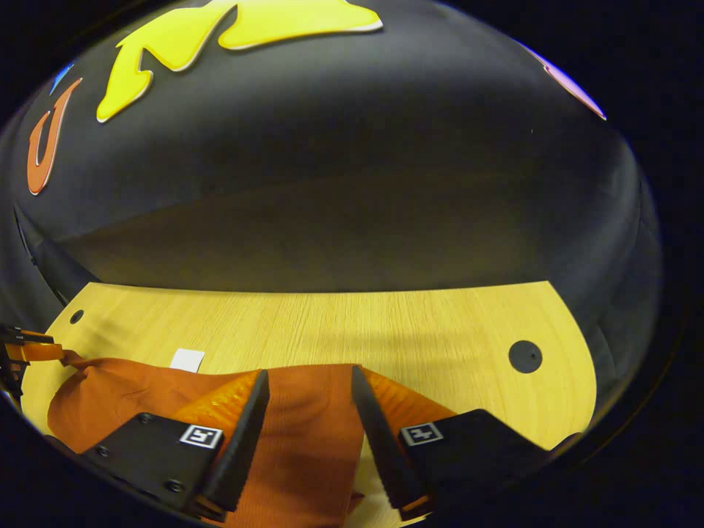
Could you estimate how far the spot at (x=171, y=342) is from the camera, in centimetres?

23 centimetres

closer one? the spot at (x=274, y=433) / the spot at (x=153, y=317)

the spot at (x=274, y=433)

How far does the camera sit from the spot at (x=470, y=287), in centimetres?

34 centimetres

What's the length of the vector from the spot at (x=407, y=122) to the spot at (x=483, y=372), in centimetres?

29 centimetres

Does the spot at (x=407, y=122) appear deeper in the image than the spot at (x=259, y=207)? Write 1 for yes and 0 for no.

0

